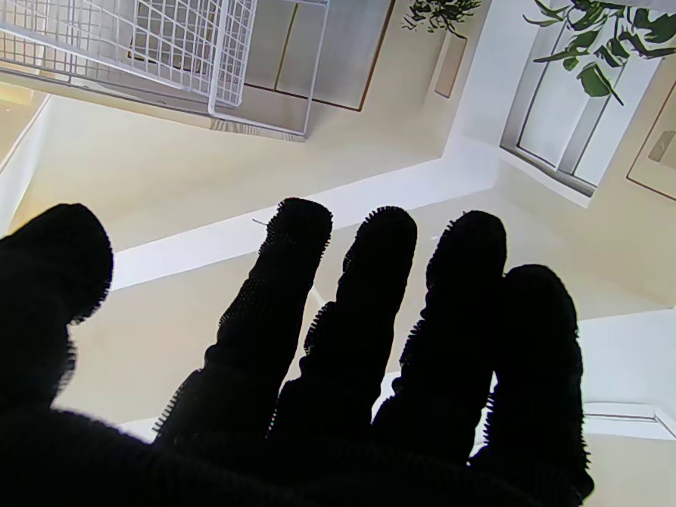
### Is the surface at [362, 36] nearer the camera than the surface at [229, 384], or is it the reverse?
surface at [229, 384]

### Find the depth of the surface at [420, 123]. Measure in millimetres.
504

### What is the distance between the surface at [362, 36] and the surface at [420, 123], measured point to point? Measure in millimetres.
125

### Along the viewing direction, how far away is the surface at [631, 28]? Measure in millimetres.
470

### If I'm looking through this camera, how far away is the surface at [434, 138]? Measure in millimetres.
503

### How far does the surface at [315, 196] lie from the point of view of this shot? Measure in millimetres.
522

### Say the depth of the surface at [442, 70]. Measure in millimetres.
500

